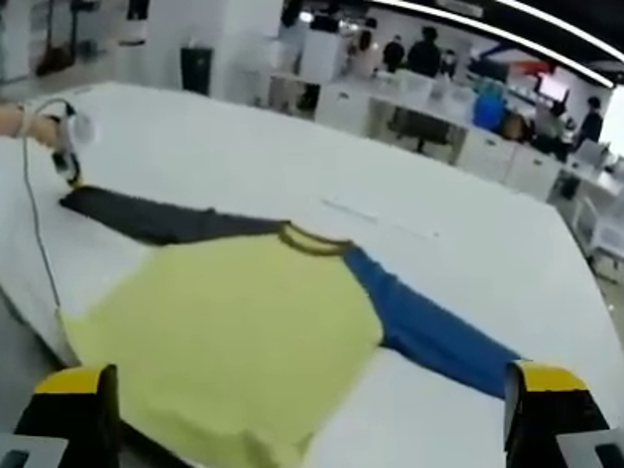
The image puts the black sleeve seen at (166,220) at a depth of 22 inches.
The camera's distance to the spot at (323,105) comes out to 99 inches.
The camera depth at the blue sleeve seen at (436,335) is 17 inches.
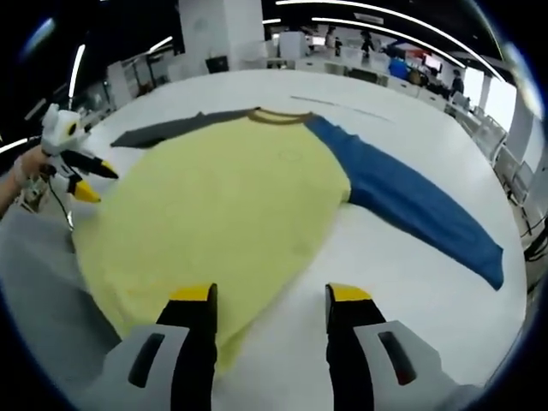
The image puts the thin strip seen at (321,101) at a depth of 16 inches.
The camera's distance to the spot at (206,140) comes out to 11 inches.
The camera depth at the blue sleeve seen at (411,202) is 7 inches.
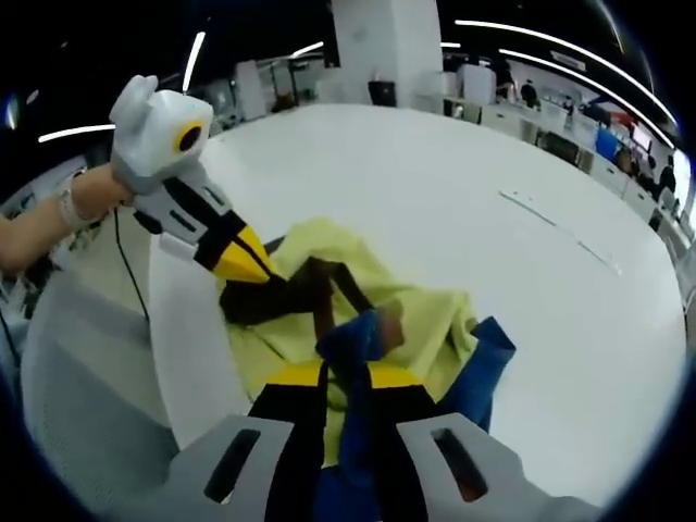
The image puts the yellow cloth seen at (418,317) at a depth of 6 inches.
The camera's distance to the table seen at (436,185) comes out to 14 inches.
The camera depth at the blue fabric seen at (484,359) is 5 inches.
